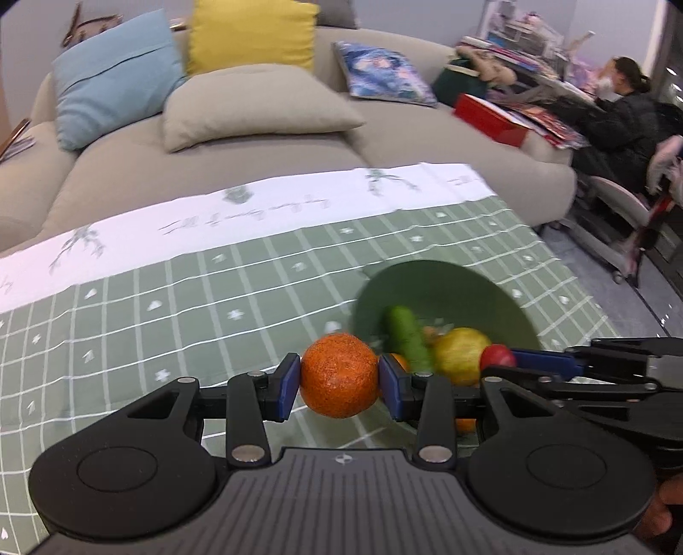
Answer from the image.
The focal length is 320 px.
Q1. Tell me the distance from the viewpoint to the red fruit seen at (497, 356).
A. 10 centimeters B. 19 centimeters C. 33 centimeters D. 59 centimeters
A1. B. 19 centimeters

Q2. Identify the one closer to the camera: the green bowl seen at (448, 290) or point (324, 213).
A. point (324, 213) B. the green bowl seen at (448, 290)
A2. B. the green bowl seen at (448, 290)

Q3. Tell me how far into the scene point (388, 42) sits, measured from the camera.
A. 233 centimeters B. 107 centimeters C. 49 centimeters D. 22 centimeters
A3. B. 107 centimeters

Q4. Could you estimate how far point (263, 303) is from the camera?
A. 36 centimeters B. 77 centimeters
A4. A. 36 centimeters

